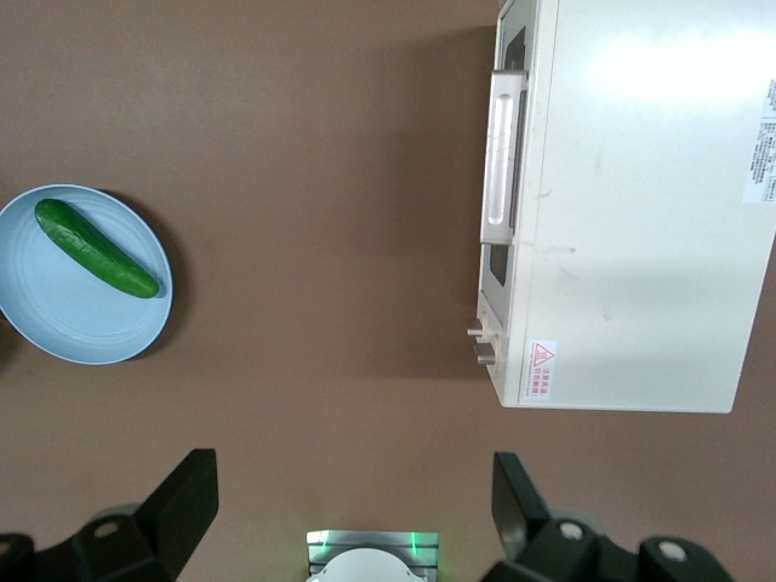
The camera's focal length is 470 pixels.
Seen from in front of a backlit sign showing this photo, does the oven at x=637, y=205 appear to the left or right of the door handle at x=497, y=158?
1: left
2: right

2

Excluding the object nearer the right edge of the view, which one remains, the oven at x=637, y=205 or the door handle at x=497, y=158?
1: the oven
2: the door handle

2

